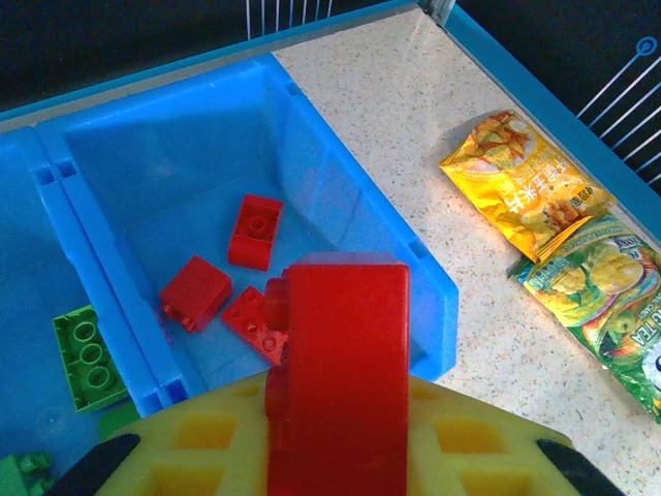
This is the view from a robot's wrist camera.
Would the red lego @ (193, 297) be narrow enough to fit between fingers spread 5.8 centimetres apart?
Yes.
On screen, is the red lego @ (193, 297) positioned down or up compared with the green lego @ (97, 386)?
Up.
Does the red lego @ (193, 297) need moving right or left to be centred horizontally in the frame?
Right.
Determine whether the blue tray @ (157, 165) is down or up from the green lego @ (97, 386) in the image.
Up.
